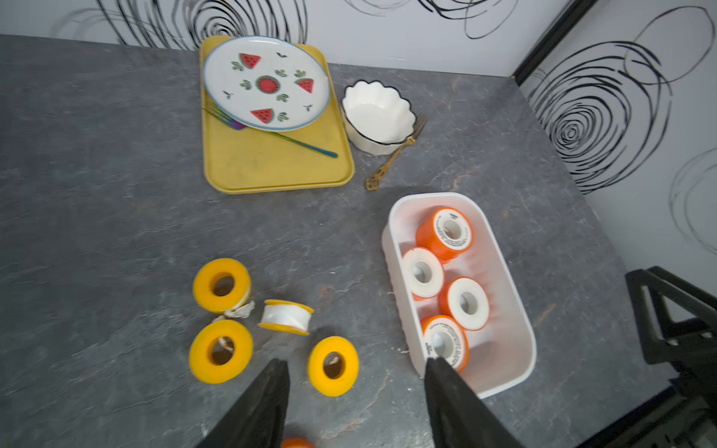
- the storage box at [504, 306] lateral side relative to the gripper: Right
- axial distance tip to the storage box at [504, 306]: 20.8 centimetres
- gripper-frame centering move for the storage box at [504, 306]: 21.2 centimetres to the right / 16.9 centimetres down
